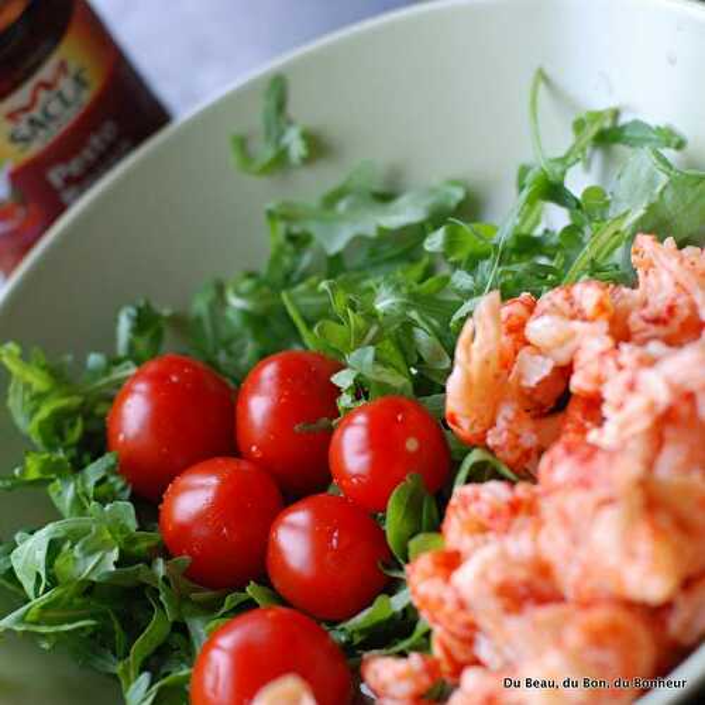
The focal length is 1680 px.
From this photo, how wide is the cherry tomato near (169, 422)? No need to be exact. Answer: Just about 3 centimetres.
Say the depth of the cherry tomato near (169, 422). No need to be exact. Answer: Approximately 34 centimetres.
